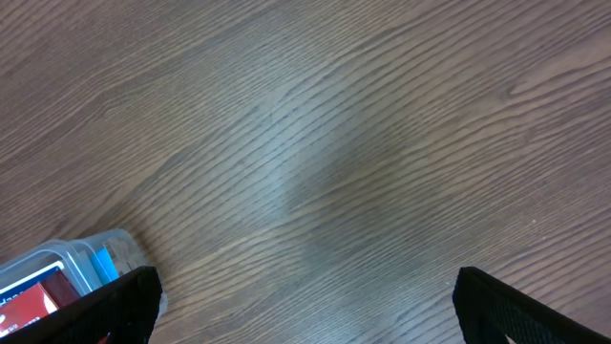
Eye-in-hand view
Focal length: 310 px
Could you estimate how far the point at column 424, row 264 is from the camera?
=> roughly 34.9 centimeters
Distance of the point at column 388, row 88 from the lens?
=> roughly 33.7 centimeters
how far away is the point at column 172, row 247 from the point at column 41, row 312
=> roughly 12.5 centimeters
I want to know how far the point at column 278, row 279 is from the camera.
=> roughly 35.7 centimeters
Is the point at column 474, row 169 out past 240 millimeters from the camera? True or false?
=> true
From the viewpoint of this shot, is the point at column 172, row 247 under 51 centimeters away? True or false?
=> true
